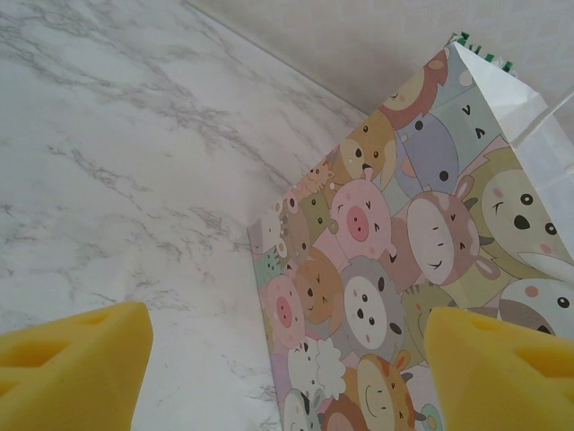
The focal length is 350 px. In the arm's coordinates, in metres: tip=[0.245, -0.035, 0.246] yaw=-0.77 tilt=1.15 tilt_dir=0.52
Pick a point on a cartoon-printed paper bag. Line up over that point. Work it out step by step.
Cartoon-printed paper bag: at (421, 215)
Spot straight below the gripper: (127, 390)
Error right in the picture ~ 0.113 m
Error up in the picture ~ 0.089 m
Picture right, in the arm's axes = (cos(yaw), sin(yaw)) = (cos(-0.77), sin(-0.77)) = (0.718, -0.696)
Picture up, in the arm's axes = (-sin(yaw), cos(yaw)) = (0.696, 0.718)
Move = error right * picture right + error up * picture up = 0.113 * (0.718, -0.696) + 0.089 * (0.696, 0.718) = (0.143, -0.015) m
New position = tip + move = (0.245, -0.035) + (0.143, -0.015) = (0.388, -0.050) m
Length of the move = sqrt(0.143**2 + (-0.015)**2) = 0.144 m
Lined up before the move (within 0.02 m)? 0.144 >= 0.02, so no
